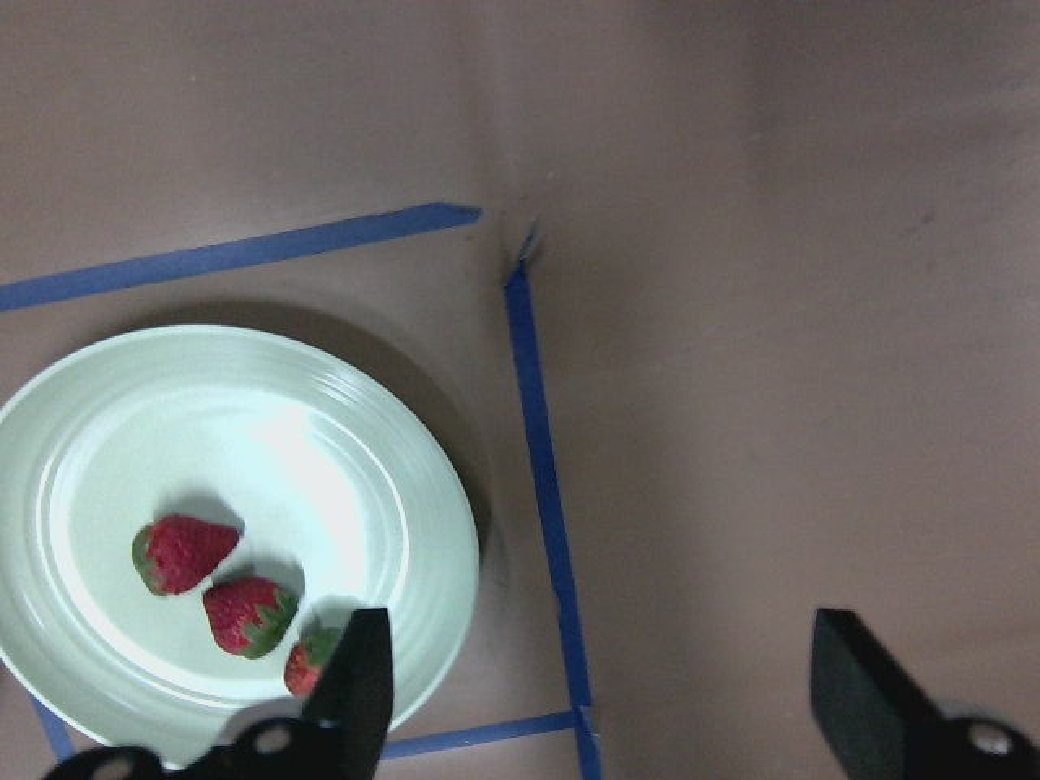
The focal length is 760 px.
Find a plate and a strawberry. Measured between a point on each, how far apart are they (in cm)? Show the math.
Plate: at (239, 426), depth: about 29.6 cm
Strawberry: at (174, 551), depth: about 28.8 cm
Difference in the image plane: about 5.2 cm
Depth difference = 29.6 - 28.8 = 0.8 cm
Total distance = sqrt(difference in the image plane^2 + depth difference^2) = sqrt(5.2^2 + 0.8^2) = 5.3 cm
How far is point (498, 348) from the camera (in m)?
0.298
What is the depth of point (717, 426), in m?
0.313
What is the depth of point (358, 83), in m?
0.266
